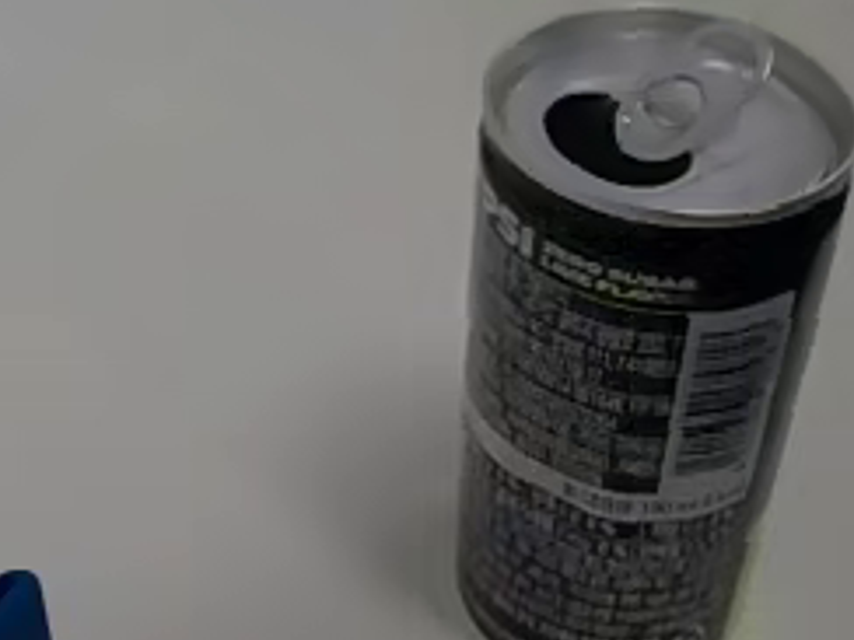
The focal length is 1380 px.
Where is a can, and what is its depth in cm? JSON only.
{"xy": [645, 347], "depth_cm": 18.3}
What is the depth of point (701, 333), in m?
0.181
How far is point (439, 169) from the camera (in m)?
0.347
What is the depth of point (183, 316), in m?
0.297
